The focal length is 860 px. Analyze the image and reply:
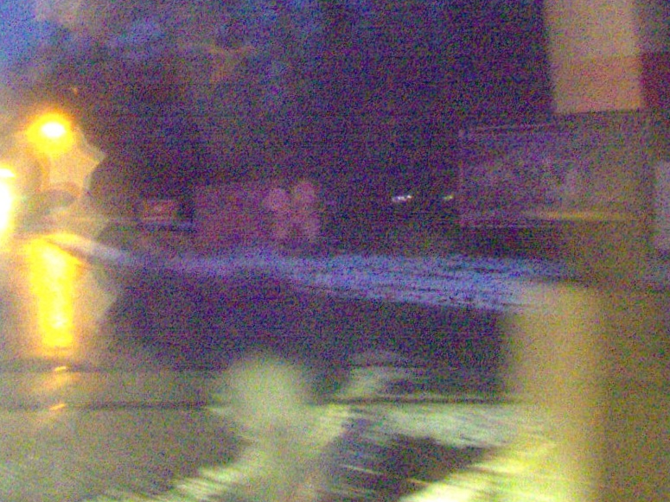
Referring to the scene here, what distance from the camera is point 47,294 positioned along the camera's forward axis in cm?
1504

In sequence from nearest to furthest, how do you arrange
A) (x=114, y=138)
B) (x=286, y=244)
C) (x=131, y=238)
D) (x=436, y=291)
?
1. (x=436, y=291)
2. (x=286, y=244)
3. (x=131, y=238)
4. (x=114, y=138)

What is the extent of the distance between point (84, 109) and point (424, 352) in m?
49.6

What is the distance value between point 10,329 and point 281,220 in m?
11.6

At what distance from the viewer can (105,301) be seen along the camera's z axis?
1381cm

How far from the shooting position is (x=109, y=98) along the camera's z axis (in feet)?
171

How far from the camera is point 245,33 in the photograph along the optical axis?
41612 millimetres

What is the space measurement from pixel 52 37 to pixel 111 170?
9794 mm

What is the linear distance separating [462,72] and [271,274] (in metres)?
7.55

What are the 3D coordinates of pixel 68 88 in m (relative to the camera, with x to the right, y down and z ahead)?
(-17.30, -10.43, 54.44)

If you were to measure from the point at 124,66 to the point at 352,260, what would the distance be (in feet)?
112

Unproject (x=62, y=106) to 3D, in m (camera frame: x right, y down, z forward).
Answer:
(-17.11, -8.92, 52.58)

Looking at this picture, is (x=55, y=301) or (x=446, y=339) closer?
(x=446, y=339)

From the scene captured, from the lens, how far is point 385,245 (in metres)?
21.2

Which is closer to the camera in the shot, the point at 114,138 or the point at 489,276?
the point at 489,276

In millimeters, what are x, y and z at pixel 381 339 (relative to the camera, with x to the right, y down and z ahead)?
(474, 970, 10135)

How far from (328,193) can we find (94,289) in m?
7.20

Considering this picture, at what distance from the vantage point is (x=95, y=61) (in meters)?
55.1

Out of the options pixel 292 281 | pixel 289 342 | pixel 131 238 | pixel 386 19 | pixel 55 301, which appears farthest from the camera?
pixel 386 19

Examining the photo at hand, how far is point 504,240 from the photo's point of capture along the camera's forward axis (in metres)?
19.2

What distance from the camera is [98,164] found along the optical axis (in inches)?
1907

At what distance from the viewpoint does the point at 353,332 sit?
35.4ft

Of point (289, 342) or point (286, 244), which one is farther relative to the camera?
point (286, 244)
